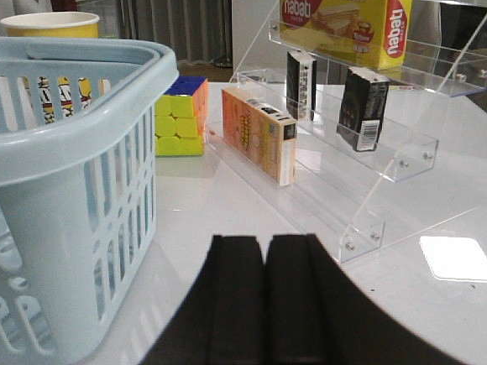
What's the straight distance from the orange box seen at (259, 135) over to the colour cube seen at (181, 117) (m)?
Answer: 0.114 m
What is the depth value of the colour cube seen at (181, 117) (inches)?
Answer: 21.7 in
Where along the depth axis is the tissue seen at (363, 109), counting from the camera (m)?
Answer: 0.405 m
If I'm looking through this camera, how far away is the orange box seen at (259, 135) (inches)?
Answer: 20.1 in
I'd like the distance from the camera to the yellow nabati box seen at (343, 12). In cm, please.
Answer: 46.3 cm
